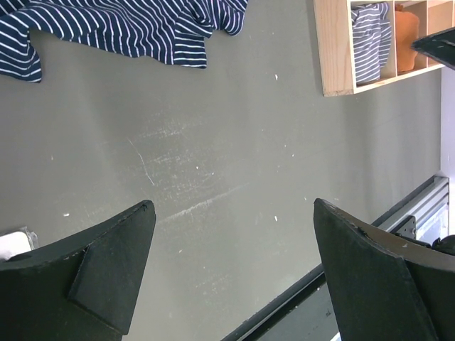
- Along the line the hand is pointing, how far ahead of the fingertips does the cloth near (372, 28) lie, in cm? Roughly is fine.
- around 30 cm
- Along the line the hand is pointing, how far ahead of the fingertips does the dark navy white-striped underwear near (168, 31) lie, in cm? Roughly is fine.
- around 18 cm
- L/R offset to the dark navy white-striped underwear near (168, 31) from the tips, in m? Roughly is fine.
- left: 0.06 m
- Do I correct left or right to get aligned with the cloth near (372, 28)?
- right
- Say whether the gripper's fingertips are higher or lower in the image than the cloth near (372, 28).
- lower
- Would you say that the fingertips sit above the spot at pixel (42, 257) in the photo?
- yes
